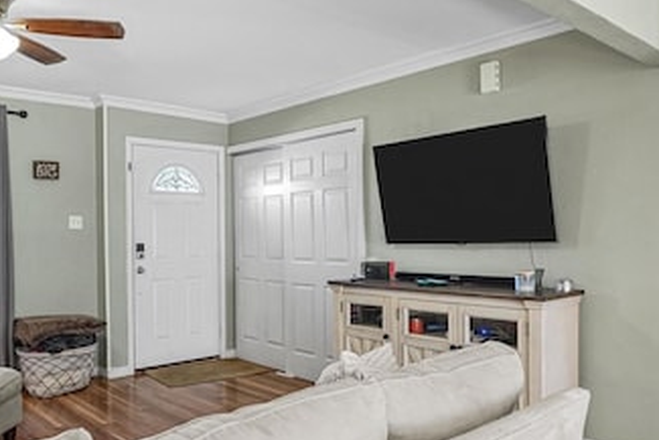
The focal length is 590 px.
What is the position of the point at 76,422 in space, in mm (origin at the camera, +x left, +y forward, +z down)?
(1652, 3724, 1320)

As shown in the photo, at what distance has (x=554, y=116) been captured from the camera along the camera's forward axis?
3479mm

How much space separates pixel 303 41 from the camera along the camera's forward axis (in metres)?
3.70

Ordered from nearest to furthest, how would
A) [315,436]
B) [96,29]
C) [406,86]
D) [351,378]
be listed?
[315,436], [351,378], [96,29], [406,86]

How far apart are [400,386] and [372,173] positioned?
3.06 m

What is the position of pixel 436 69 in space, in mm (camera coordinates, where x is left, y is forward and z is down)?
(-701, 4036, -991)

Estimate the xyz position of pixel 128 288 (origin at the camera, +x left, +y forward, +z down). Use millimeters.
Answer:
(1752, 5044, 602)

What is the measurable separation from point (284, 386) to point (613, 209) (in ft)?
8.93

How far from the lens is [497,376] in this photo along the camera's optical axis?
177cm

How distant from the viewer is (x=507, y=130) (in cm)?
356

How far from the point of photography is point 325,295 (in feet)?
15.8

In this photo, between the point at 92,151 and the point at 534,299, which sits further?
the point at 92,151

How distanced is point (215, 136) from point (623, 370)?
3.96 meters

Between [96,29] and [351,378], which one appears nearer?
[351,378]

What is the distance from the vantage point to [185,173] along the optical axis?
5470 millimetres

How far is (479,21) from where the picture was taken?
3407 mm

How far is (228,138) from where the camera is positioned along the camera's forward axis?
5776 mm

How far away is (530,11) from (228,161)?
3.29 m

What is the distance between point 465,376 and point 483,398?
8cm

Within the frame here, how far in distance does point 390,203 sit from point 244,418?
10.1ft

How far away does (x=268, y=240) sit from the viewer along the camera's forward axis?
532 cm

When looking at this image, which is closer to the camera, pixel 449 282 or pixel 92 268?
pixel 449 282

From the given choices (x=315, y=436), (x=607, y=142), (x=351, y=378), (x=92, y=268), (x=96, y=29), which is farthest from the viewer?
(x=92, y=268)
